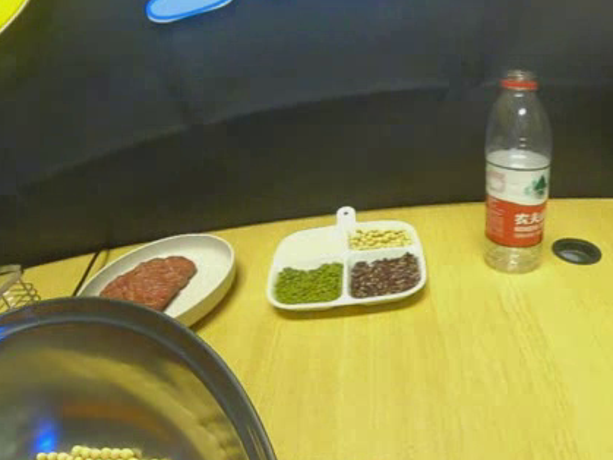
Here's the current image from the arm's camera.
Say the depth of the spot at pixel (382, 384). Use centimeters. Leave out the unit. 32.9
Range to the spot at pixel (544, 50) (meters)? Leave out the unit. 0.472
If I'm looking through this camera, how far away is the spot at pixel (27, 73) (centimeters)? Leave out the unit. 54.7
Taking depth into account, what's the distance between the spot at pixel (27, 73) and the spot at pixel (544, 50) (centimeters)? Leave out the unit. 65.2
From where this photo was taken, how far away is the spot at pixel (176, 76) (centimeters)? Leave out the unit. 54.9
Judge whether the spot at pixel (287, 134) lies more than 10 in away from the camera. yes
